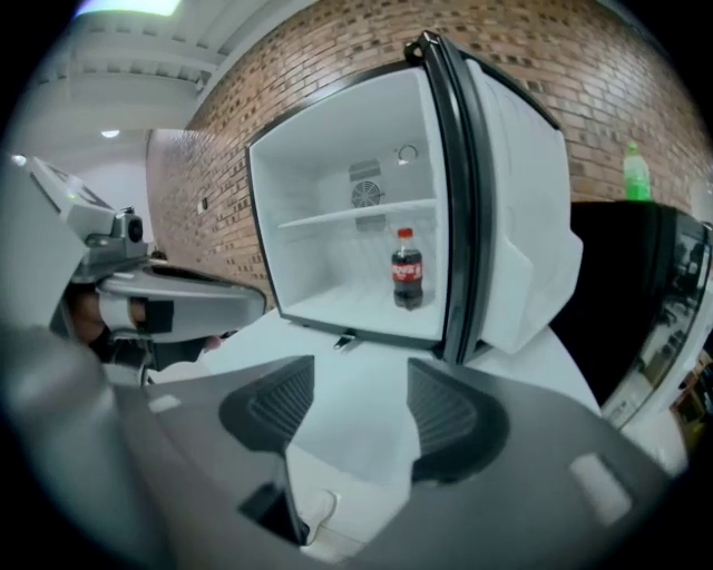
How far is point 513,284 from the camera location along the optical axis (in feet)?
0.485

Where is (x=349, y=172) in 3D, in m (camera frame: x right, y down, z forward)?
(-0.028, -0.298, 0.423)

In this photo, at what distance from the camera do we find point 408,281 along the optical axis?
0.306 metres

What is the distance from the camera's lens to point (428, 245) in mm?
403

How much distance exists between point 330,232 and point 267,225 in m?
0.202

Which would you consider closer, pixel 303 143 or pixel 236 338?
pixel 303 143

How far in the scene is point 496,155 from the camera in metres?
0.126

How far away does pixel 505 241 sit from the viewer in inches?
5.85

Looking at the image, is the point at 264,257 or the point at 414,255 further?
the point at 264,257

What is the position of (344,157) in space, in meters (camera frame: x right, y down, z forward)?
(-0.041, -0.340, 0.411)

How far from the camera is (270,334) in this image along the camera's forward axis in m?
0.413

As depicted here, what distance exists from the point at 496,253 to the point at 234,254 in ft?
4.862

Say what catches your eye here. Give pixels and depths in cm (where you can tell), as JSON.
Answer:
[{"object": "green bottle", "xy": [635, 173]}, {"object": "cola bottle", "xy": [407, 268], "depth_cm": 29.8}]

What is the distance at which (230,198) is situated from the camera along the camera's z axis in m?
0.935

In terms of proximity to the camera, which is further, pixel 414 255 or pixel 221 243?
pixel 221 243

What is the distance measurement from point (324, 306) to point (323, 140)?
40.0 centimetres

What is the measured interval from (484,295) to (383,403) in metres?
0.203

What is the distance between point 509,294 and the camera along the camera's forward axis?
0.503ft
